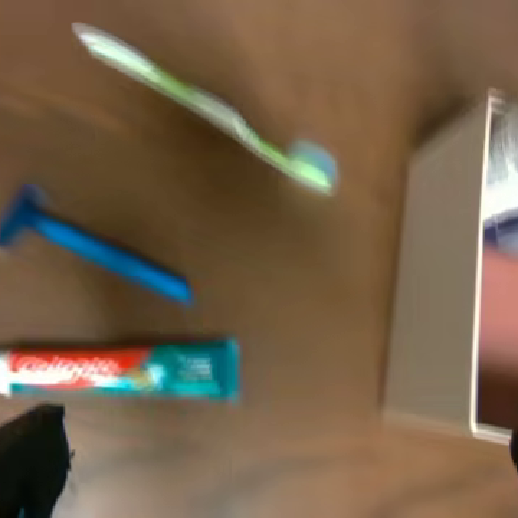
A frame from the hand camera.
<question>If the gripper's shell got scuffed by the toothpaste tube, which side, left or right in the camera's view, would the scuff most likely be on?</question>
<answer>Left</answer>
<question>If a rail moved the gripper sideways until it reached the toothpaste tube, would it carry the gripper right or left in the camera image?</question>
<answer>Left</answer>
